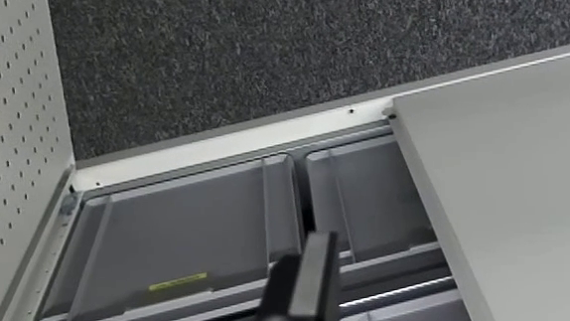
What's the z-distance of point (155, 46) from the camera? 129 centimeters
Compare point (537, 130) with point (303, 111): which one is closer to the camera? point (537, 130)
Distance from point (303, 111) to point (202, 25)? 24 centimeters
Under 100 centimeters from the camera, point (230, 161)? Answer yes or no. no
Range to point (202, 25)? 127 centimeters
How far from the camera would you say point (373, 91) is? 134 centimeters
